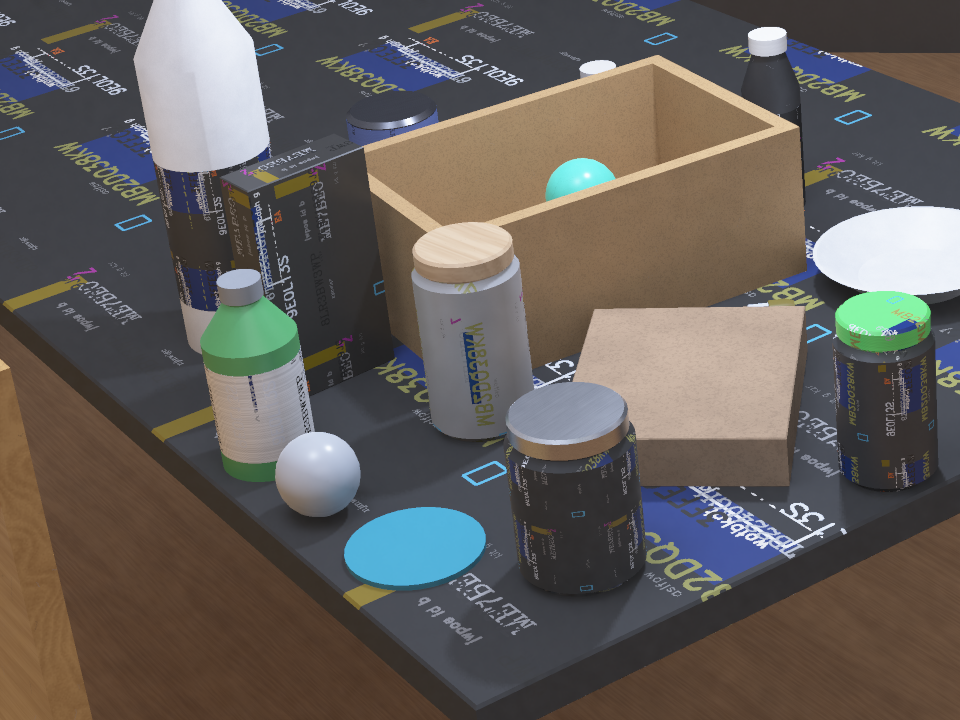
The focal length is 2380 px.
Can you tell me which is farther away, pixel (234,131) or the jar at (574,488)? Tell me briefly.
Probably pixel (234,131).
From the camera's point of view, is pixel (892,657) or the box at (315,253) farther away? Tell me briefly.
Pixel (892,657).
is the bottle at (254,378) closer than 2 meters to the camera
Yes
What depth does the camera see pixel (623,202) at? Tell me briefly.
Around 1.73 meters.
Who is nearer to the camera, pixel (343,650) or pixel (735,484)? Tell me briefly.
Pixel (735,484), by the look of it.
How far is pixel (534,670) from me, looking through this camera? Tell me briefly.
Maybe 1.41 meters.
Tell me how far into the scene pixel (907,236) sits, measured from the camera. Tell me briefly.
Roughly 1.84 meters.
